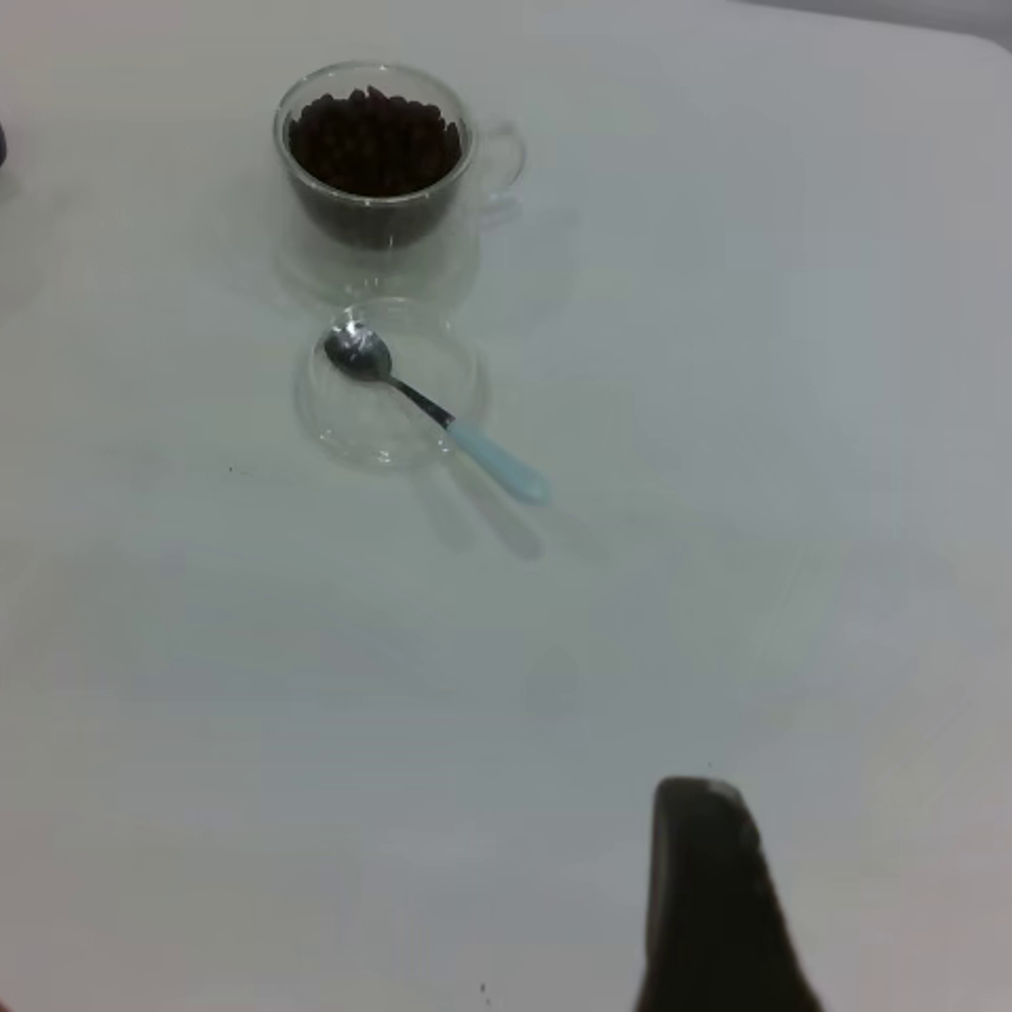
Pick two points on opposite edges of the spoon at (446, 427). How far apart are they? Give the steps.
True span ≈ 12.5 cm
Edges: (331, 328), (534, 503)
Apparent span = √((534 - 331)² + (503 - 328)²) = 268 px
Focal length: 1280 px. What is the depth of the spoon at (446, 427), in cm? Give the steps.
Distance = focal length × true span / apparent span = 1280 × 12.5 / 268 = 59.7 cm
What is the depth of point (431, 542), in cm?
53.1
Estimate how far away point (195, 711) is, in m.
0.486
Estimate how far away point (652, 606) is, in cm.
52.2
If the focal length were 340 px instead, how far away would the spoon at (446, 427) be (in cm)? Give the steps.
Distance = focal length × true span / apparent span = 340 × 12.5 / 268 = 15.9 cm
